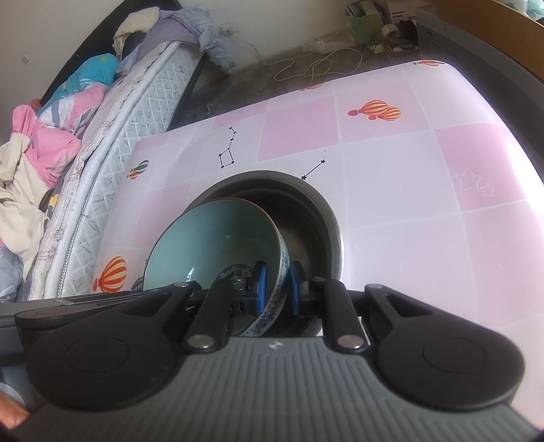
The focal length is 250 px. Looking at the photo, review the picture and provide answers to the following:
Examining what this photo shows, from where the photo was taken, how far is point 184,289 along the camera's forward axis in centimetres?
8.5

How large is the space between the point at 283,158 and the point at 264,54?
1485 mm

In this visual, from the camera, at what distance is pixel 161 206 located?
34.4cm

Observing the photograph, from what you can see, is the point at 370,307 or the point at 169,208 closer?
the point at 370,307

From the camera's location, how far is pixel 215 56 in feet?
4.224

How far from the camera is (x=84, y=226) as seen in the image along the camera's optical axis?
0.556 meters

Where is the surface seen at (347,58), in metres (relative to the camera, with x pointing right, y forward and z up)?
(0.365, 1.094, 0.761)

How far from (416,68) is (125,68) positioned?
4.251 ft

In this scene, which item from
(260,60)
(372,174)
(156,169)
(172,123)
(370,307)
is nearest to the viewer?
(370,307)

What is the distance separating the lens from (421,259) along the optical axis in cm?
17.3

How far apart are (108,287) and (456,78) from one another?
571mm

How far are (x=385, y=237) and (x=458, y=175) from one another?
0.303ft

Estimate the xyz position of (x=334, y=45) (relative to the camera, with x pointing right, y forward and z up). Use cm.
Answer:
(32.6, 118.2, 91.0)

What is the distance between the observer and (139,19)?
1.030 m

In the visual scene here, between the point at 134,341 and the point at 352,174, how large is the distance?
226 mm

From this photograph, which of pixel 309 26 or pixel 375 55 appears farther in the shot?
pixel 309 26

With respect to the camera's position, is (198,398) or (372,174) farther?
(372,174)

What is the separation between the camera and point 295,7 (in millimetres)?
1133

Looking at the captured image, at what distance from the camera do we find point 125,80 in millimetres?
891

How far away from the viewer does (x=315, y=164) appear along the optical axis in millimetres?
263

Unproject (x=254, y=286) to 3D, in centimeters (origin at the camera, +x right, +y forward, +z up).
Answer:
(-0.9, 10.3, -3.2)

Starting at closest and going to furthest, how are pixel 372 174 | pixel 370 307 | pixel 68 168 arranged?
1. pixel 370 307
2. pixel 372 174
3. pixel 68 168

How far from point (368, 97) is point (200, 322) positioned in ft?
1.003
